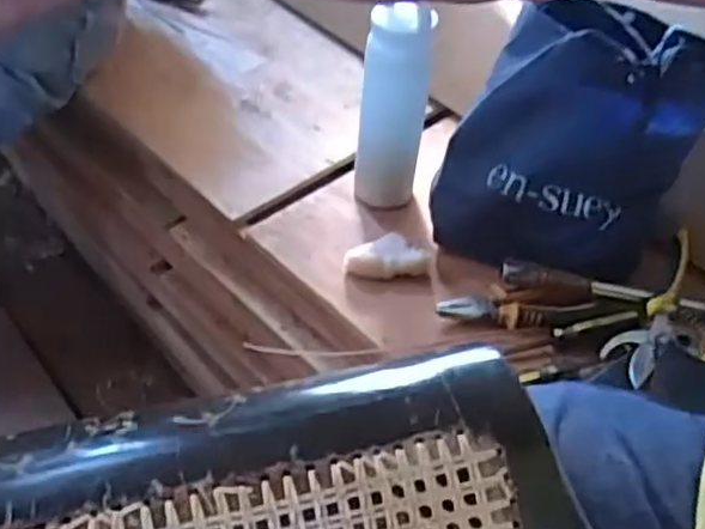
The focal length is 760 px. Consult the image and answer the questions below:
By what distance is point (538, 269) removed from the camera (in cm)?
72.7

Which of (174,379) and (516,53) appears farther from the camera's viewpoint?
(174,379)

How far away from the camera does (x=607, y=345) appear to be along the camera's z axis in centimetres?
70.6

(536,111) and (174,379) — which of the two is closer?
(536,111)

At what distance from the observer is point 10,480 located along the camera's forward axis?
38.6 cm

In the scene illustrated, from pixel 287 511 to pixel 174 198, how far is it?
0.57 meters

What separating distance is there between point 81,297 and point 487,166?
0.68 m

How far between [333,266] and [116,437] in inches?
14.72

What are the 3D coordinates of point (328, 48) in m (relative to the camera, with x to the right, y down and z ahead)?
(-0.033, -0.292, 1.018)

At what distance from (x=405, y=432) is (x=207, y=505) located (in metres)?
0.12

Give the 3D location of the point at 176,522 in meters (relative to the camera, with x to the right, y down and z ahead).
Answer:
(-0.090, 0.131, 0.382)

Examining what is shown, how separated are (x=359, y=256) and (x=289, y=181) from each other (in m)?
0.16

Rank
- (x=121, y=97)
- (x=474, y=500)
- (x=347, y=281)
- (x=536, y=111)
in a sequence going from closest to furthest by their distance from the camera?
1. (x=474, y=500)
2. (x=536, y=111)
3. (x=347, y=281)
4. (x=121, y=97)

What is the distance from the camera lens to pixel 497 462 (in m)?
0.43

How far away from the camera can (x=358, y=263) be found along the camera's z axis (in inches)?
29.86

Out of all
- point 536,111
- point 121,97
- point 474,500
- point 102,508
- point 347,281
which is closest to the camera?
point 102,508

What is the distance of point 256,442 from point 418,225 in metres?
0.48

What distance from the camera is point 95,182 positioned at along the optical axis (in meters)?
0.99

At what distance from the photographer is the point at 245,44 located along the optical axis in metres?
1.04

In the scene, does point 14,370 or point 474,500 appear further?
point 14,370

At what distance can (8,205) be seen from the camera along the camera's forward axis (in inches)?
46.35

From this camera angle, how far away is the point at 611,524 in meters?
0.48

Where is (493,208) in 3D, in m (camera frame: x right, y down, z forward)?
(0.136, -0.054, 0.739)
